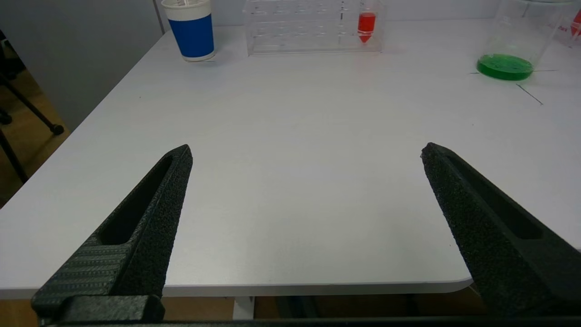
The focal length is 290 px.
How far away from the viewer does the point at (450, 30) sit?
591 mm

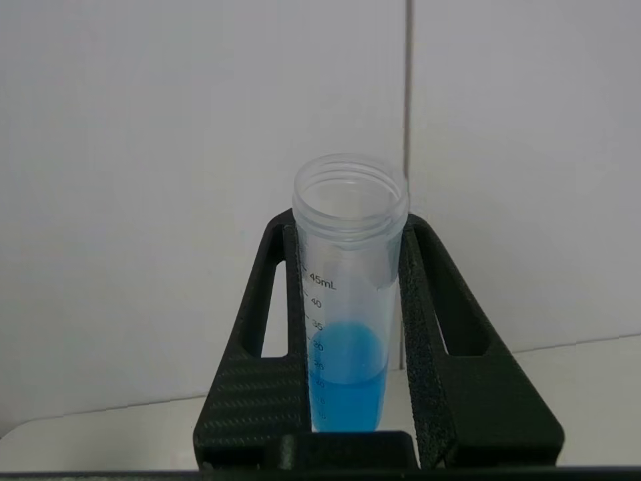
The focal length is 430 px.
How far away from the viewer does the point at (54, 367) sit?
384 mm

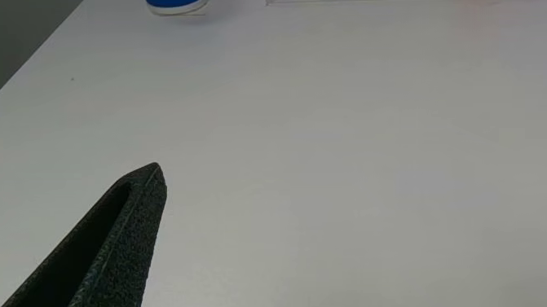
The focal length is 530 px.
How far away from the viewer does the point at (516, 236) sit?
264 mm

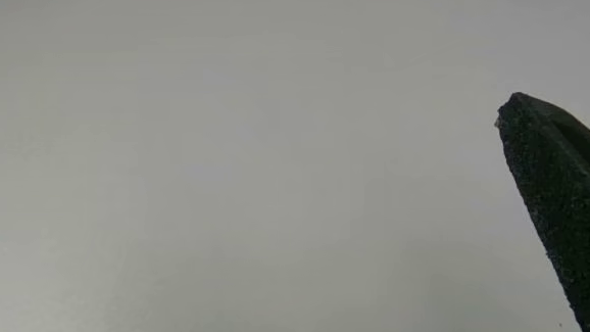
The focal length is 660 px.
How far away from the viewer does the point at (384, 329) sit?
243 mm

